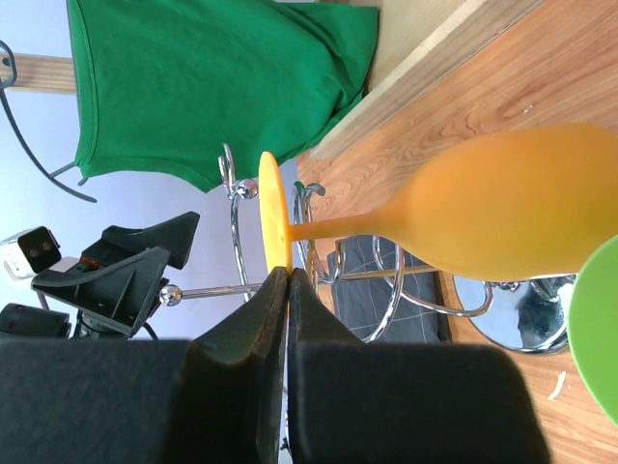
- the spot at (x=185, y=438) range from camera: 1.5 inches
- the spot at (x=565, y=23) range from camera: 11.6 inches
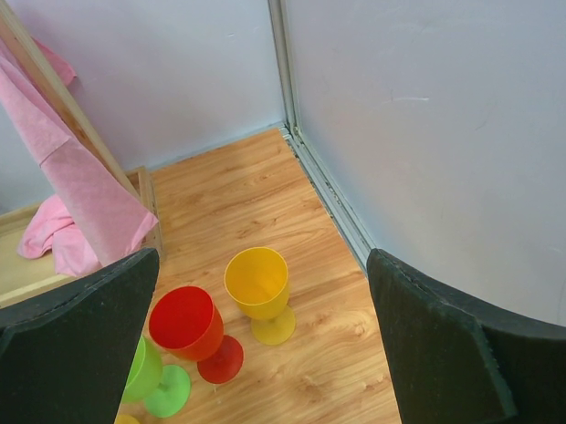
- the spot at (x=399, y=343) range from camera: 4.5 inches
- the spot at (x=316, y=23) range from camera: 22.9 inches
